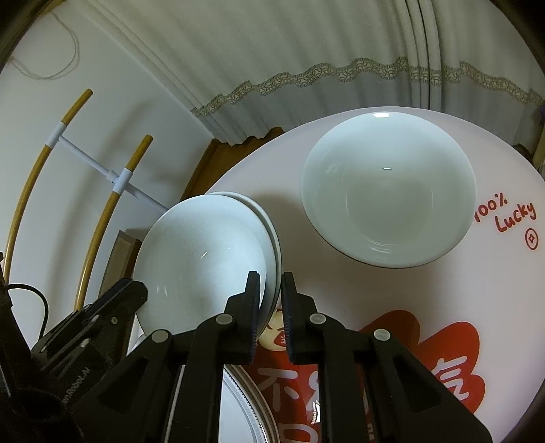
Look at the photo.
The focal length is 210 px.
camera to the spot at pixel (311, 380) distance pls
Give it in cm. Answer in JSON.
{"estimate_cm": 13}

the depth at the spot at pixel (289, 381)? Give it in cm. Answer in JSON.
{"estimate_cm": 13}

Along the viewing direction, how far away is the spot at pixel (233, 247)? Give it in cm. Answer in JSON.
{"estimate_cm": 15}

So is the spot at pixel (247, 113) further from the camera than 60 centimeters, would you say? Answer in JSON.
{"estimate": true}

